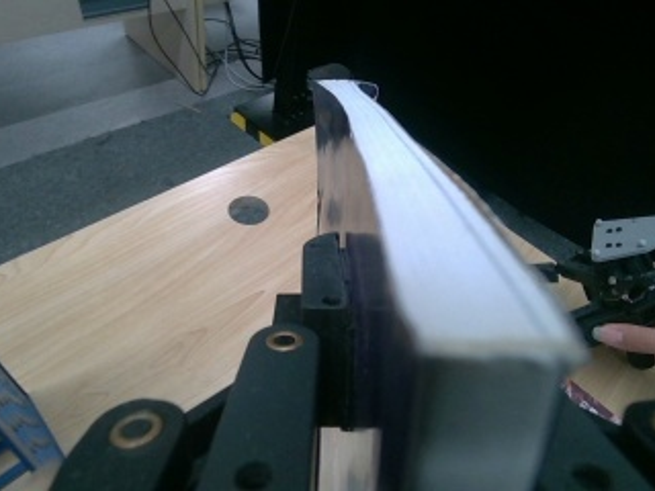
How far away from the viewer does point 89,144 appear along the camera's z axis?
4.803 ft

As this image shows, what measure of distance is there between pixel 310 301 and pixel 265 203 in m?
0.476

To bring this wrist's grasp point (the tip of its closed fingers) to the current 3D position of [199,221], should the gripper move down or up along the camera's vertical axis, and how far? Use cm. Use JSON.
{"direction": "up", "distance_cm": 3.5}

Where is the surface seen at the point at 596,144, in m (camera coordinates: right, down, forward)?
(0.626, -0.236, 1.047)

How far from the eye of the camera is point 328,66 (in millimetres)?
1726

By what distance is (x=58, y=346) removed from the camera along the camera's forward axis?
0.391 meters

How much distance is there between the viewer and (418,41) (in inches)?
54.64

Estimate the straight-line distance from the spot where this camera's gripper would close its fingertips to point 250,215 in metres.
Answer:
0.434

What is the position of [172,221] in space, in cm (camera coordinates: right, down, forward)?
(-17.9, -2.7, 50.8)

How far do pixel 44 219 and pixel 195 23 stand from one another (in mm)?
871

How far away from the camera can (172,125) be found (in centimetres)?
160.3

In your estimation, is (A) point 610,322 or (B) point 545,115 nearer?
(A) point 610,322

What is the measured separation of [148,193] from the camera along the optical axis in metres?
1.356

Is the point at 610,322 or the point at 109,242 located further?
the point at 109,242

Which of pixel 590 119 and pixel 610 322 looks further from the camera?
pixel 590 119

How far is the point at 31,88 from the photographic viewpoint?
5.272ft

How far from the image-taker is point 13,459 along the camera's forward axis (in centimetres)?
32.6

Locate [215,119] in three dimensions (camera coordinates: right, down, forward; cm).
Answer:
(-42.3, -47.6, 166.4)

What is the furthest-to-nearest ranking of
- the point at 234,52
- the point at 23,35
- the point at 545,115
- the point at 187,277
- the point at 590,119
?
the point at 234,52 → the point at 23,35 → the point at 545,115 → the point at 590,119 → the point at 187,277

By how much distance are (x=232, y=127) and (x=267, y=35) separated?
345 mm

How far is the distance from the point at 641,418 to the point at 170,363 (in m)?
0.393

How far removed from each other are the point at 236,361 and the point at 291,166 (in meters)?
0.293

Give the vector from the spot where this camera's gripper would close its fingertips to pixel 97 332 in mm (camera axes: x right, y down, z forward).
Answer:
(-221, 74, 292)

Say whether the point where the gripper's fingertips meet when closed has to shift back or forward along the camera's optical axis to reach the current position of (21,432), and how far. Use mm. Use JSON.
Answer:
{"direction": "forward", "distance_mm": 115}

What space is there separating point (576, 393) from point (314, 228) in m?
0.319

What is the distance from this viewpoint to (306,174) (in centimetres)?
60.0

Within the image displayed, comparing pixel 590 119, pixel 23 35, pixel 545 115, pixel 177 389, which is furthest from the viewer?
pixel 23 35
